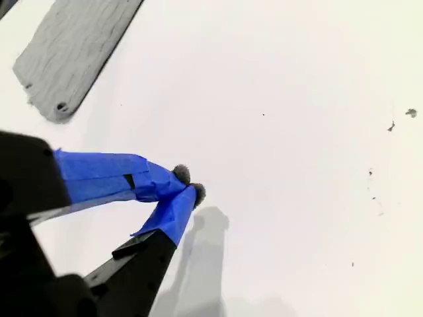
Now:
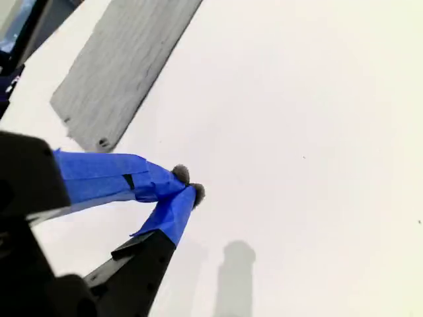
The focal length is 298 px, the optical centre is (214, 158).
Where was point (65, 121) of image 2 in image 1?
[27, 87]
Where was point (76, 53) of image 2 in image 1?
[42, 17]
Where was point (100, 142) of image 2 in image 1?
[59, 107]
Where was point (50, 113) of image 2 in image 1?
[12, 81]
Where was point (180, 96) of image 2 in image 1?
[143, 56]
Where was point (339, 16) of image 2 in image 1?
out of view
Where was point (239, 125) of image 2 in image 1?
[202, 83]
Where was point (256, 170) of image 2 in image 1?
[216, 129]
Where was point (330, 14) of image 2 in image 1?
out of view
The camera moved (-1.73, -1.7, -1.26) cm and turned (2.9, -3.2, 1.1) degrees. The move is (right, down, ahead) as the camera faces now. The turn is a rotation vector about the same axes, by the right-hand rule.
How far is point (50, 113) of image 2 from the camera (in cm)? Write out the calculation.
In image 1: (12, 81)
Lens distortion: small
Without the rotation = (12, 81) rotated by (-2.9, 3.2, -1.1) degrees = (36, 103)
Shift in x = 36 - 50 = -14 px
Pixels from centre = 36 - 214 = -178 px
Depth = (focal length * move right - pixels from centre * move ahead) / shift = (298 * (-1.73) - (-178) * (-1.26)) / (-14) = (-515.54 - 224.28) / (-14) = -739.82 / (-14) = 52.8 cm
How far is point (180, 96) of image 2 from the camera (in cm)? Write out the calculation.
In image 1: (143, 56)
Lens distortion: small
Without the rotation = (143, 56) rotated by (-2.9, 3.2, -1.1) degrees = (160, 75)
Shift in y = 75 - 96 = -21 px
Pixels from centre = 75 - 158 = -83 px
Depth = (focal length * move down - pixels from centre * move ahead) / shift = (298 * (-1.7) - (-83) * (-1.26)) / (-21) = (-506.6 - 104.58) / (-21) = -611.18 / (-21) = 29.1 cm
